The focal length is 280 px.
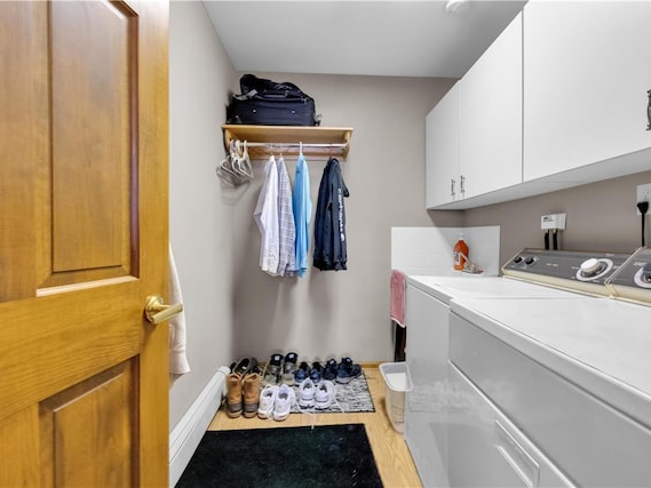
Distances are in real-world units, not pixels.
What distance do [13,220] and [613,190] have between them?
1.72 m

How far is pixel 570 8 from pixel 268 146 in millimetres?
1732

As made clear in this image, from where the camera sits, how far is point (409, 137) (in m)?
2.27

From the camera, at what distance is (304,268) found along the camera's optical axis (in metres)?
1.92

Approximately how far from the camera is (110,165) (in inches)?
24.7

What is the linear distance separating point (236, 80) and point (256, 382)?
222 centimetres

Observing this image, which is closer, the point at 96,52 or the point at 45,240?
the point at 45,240

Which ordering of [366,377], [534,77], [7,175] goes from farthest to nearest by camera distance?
[366,377], [534,77], [7,175]

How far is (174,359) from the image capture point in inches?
37.9

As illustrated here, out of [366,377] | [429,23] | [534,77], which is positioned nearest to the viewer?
[534,77]

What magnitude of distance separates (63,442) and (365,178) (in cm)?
213

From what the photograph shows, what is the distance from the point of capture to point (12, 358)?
1.48ft

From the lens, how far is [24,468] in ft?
1.54

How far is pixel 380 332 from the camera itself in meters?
2.31

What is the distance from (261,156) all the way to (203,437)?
6.14 ft

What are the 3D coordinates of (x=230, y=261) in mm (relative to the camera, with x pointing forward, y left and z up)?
(2127, 698, -129)

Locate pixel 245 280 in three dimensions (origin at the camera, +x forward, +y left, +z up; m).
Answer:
(2.28, 0.63, -0.29)

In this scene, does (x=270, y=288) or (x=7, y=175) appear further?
(x=270, y=288)

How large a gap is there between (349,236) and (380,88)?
1226mm

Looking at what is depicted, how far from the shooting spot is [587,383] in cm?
41

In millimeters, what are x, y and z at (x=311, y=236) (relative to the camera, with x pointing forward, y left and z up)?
(2251, 101, 63)

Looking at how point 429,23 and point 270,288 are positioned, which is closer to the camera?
point 429,23

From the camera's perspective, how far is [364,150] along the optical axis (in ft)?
7.47
